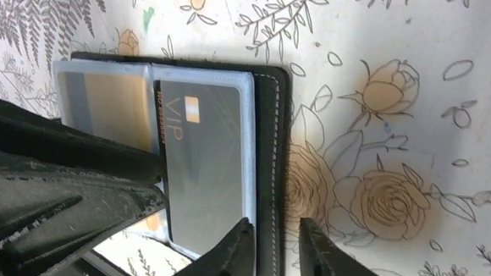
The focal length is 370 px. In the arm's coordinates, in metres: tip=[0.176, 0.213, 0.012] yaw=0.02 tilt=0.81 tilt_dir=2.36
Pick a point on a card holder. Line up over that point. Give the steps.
Card holder: at (271, 76)
Going straight down, the gripper lands at: (288, 218)
Offset right in the image ~ -0.006 m
Offset up in the image ~ 0.058 m
Image right, in the arm's axes = (cos(yaw), sin(yaw)) = (cos(0.02), sin(0.02)) = (1.000, 0.020)
Image up, in the arm's axes = (-sin(yaw), cos(yaw)) = (-0.020, 1.000)
Move = offset right * image right + offset up * image up = -0.006 * (1.000, 0.020) + 0.058 * (-0.020, 1.000) = (-0.007, 0.058) m
New position = tip + move = (0.176, 0.213) + (-0.007, 0.058) = (0.169, 0.271) m
Distance to move = sqrt((-0.007)**2 + 0.058**2) = 0.058 m
Lined up to begin with (within 0.02 m)? 0.058 >= 0.02, so no
